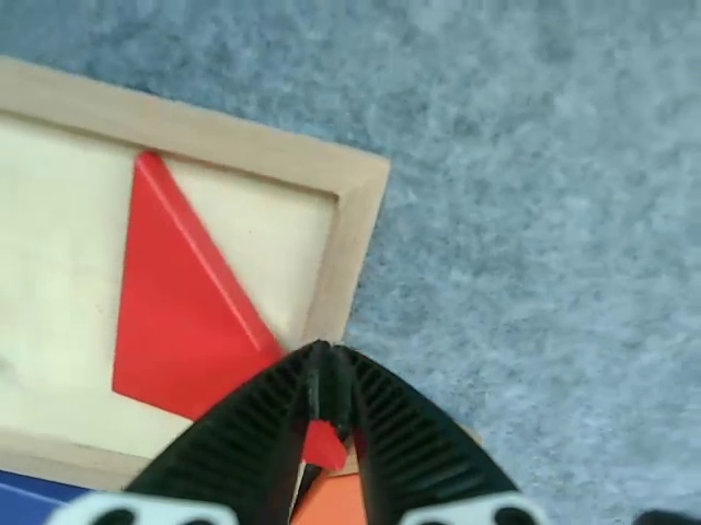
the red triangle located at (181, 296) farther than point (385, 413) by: 2.9 centimeters
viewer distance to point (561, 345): 13.8 centimeters
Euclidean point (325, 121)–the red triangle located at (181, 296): 5.8 centimeters
